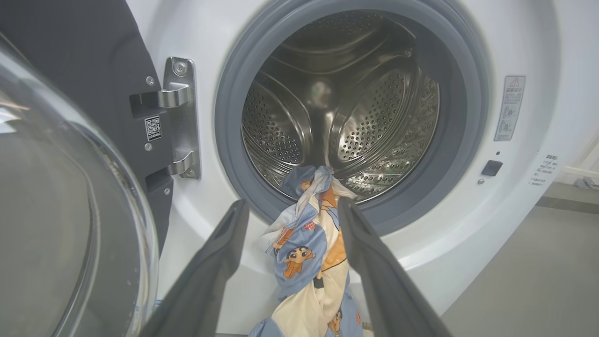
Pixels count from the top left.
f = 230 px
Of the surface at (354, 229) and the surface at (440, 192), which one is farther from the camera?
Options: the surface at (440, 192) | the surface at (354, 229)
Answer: the surface at (440, 192)
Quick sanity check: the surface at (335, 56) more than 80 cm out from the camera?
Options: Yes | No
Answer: No
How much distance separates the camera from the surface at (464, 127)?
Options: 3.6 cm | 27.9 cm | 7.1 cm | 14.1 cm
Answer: 27.9 cm
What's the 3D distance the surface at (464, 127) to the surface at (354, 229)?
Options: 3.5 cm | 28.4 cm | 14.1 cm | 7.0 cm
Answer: 28.4 cm
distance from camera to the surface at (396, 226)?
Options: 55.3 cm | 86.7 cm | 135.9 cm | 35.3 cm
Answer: 35.3 cm
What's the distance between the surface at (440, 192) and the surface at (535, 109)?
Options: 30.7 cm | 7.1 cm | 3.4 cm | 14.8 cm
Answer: 14.8 cm
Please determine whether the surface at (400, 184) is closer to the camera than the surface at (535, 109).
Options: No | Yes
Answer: No
